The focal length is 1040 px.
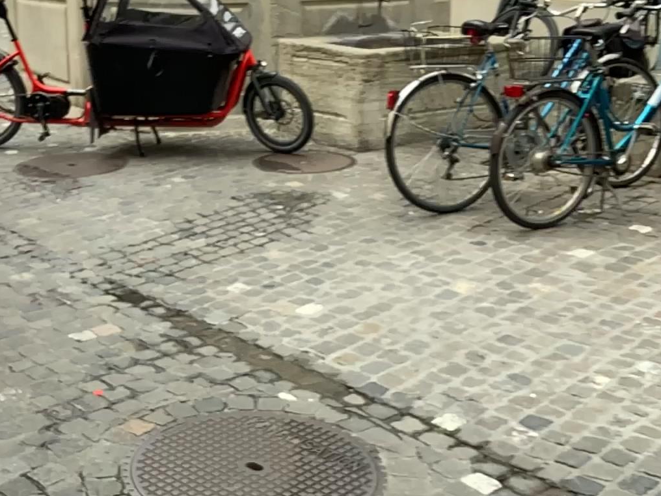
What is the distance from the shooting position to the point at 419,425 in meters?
3.20

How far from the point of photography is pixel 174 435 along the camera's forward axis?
3.04 m

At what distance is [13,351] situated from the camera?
362 centimetres

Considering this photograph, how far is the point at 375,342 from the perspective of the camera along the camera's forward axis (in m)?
3.80

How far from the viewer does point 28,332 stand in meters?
3.81

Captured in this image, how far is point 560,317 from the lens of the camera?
4016mm

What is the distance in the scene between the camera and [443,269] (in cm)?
456

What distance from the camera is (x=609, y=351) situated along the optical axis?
12.2 ft

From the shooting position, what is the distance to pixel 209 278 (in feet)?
14.6
